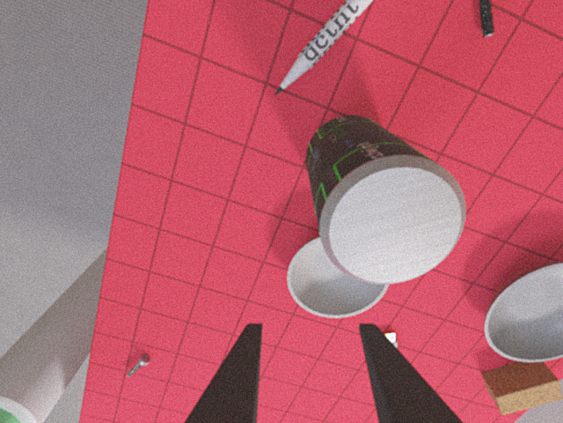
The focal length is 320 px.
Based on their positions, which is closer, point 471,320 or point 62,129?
point 471,320

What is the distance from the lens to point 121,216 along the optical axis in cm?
27.7

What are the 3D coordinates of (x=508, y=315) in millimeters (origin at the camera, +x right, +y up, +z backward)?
(225, -102, -314)

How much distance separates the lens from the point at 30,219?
1089 mm

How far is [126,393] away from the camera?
0.376 meters

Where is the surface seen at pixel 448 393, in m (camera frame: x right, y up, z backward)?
(0.194, -0.211, -0.370)

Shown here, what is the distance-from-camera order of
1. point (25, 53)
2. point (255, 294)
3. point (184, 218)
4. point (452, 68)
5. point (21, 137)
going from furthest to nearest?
point (21, 137) > point (25, 53) > point (255, 294) > point (184, 218) > point (452, 68)

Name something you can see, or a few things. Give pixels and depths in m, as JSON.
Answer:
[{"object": "can", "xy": [381, 202], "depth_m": 0.137}, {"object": "box", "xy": [522, 386], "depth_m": 0.326}, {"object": "bowl", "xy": [328, 285], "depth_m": 0.301}, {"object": "bolt", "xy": [142, 361], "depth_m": 0.338}, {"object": "marker", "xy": [325, 39], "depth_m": 0.207}]

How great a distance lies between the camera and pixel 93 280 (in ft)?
1.768

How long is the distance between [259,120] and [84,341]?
43.4 cm

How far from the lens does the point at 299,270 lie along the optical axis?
288mm

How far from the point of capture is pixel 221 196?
0.268 m

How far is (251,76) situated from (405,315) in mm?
267

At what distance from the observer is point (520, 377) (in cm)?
33.3

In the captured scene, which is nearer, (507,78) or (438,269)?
(507,78)

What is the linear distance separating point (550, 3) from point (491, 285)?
22.9 cm

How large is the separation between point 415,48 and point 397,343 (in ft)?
0.917

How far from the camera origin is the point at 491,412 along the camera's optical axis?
384 millimetres
